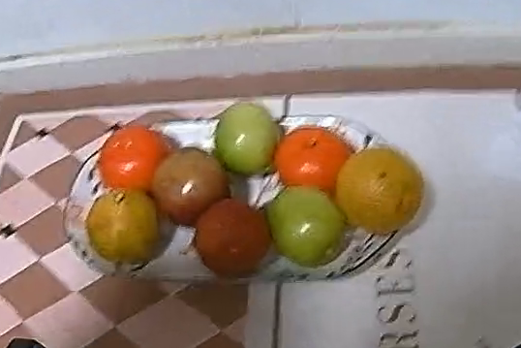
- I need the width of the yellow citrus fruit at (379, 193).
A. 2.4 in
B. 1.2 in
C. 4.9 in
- A
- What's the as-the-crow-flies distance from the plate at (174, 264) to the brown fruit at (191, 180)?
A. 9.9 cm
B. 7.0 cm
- B
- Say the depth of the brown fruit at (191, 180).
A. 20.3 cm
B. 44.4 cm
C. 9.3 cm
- B
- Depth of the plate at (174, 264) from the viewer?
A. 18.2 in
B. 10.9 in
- A
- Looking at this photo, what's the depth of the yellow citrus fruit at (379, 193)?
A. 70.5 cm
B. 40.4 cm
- B
